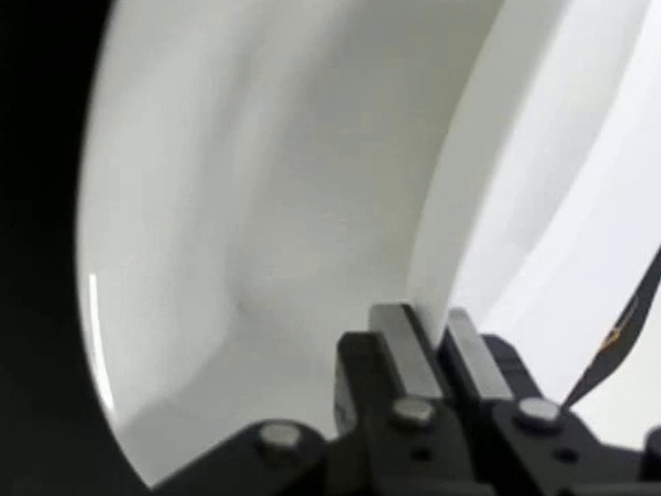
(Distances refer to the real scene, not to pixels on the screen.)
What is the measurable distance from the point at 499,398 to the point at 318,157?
74 mm

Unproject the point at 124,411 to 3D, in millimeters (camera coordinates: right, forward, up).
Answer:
(-36, 174, -29)

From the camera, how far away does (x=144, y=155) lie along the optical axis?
0.154 m

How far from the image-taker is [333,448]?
12.8 centimetres

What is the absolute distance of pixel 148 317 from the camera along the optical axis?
172mm

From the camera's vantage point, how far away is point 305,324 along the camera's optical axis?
209mm

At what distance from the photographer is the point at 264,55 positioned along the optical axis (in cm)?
17.4

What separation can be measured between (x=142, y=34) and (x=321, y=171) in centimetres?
6.3

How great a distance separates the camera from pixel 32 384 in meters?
0.193

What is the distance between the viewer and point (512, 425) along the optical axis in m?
0.130

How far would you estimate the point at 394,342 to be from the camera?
0.510 ft

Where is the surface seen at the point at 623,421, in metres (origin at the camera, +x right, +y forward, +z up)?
(0.149, 0.523, -0.089)

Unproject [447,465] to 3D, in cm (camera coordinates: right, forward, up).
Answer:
(1.4, 12.0, -2.6)

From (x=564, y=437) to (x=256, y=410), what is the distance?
86 mm

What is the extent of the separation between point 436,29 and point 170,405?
0.088m

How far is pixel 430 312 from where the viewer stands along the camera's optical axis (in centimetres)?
16.3
